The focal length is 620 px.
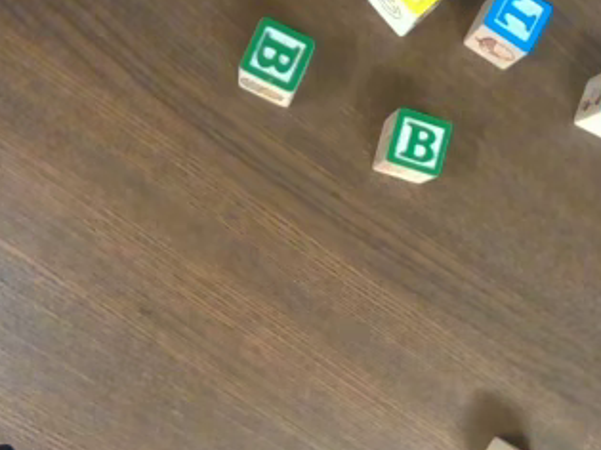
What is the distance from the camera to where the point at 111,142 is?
339 mm

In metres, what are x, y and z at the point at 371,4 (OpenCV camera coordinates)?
(0.041, -0.125, 0.357)

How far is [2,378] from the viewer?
32.5 cm

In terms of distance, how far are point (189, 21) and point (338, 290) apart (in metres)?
0.17

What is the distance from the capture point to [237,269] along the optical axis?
13.40 inches

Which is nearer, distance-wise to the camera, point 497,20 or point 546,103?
point 497,20

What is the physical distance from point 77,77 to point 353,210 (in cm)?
16.4

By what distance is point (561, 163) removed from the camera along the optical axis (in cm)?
36.3

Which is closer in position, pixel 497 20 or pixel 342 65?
pixel 497 20

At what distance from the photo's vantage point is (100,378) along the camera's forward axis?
0.33 m

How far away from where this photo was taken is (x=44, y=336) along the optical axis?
1.078 ft

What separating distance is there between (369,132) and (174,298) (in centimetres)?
14.1

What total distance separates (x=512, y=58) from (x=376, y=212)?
11.6cm

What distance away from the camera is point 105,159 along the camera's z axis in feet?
1.11

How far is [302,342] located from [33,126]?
182 mm

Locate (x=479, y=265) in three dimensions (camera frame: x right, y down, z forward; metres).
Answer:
(0.104, 0.024, 0.354)

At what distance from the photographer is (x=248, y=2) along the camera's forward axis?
0.35 metres

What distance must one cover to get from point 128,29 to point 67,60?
0.04 m

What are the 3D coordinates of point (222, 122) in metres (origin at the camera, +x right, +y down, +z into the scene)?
(-0.042, -0.055, 0.345)

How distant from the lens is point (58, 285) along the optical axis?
33.1cm
